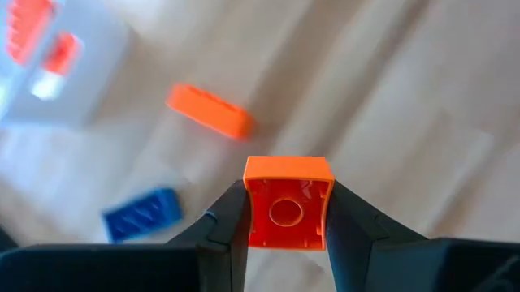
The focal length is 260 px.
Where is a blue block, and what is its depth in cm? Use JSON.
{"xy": [143, 215], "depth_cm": 22.7}
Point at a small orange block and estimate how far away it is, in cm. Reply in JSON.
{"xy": [289, 202], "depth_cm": 9.5}
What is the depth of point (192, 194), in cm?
24.1
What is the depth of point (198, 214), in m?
0.238
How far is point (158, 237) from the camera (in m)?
0.243
